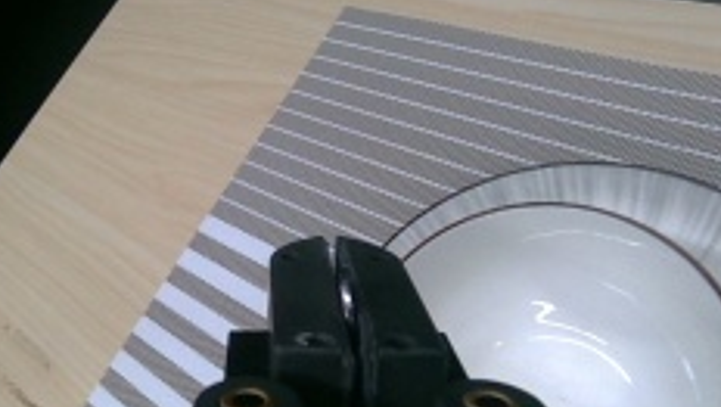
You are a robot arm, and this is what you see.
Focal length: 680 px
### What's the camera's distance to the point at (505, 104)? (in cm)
About 34.3 cm.

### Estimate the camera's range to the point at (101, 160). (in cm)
About 43.9 cm.

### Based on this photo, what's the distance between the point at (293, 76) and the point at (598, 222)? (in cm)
About 23.2 cm.

